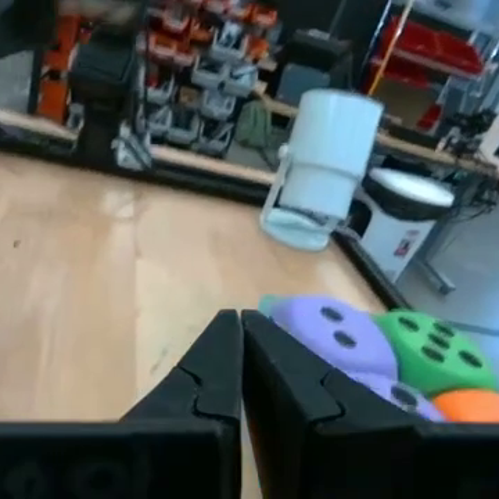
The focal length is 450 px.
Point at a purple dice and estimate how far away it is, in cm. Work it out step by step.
Location: (325, 323)
Edges: (278, 304), (396, 362)
Size in the image = sqrt((396 - 278)**2 + (362 - 304)**2) = 131 px
Physical size ~ 8.6 cm
Distance = focal length * physical size / size in the image = 450 * 8.6 / 131 = 29.5 cm
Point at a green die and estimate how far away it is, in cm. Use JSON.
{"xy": [442, 361], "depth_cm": 30.8}
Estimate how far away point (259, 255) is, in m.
0.55
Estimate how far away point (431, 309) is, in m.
2.38
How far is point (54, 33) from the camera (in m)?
0.30
